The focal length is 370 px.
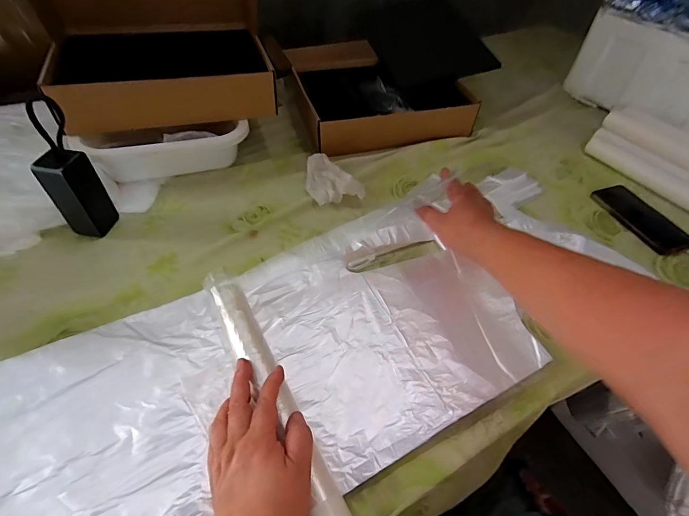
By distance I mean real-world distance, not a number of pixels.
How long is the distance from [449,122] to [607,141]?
13.32 inches

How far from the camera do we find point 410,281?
537 mm

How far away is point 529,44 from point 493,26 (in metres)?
0.64

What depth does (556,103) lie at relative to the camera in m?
0.94

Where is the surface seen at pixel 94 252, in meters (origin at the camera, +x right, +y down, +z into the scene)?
(-0.385, -0.009, 0.563)

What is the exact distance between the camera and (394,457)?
386 mm

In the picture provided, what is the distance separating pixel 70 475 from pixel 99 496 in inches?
1.47

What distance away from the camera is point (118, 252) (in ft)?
1.84

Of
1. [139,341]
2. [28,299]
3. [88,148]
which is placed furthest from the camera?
[88,148]

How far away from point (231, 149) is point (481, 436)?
61.5cm

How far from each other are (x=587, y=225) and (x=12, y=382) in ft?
2.85

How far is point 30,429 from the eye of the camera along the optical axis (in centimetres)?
38.2

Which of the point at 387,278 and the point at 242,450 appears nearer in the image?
the point at 242,450

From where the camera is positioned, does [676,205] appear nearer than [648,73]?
Yes

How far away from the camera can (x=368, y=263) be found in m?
0.58

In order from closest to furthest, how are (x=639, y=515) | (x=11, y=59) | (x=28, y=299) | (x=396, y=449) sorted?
1. (x=396, y=449)
2. (x=28, y=299)
3. (x=639, y=515)
4. (x=11, y=59)

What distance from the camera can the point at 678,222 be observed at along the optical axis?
2.187 feet

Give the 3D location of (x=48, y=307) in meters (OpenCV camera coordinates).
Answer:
(-0.407, 0.068, 0.502)

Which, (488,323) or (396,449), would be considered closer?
(396,449)

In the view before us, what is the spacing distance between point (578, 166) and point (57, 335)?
96.6cm

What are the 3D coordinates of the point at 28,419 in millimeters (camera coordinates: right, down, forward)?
(-335, 172, 388)

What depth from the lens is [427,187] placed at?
674 mm

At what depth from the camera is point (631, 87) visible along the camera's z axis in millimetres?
845
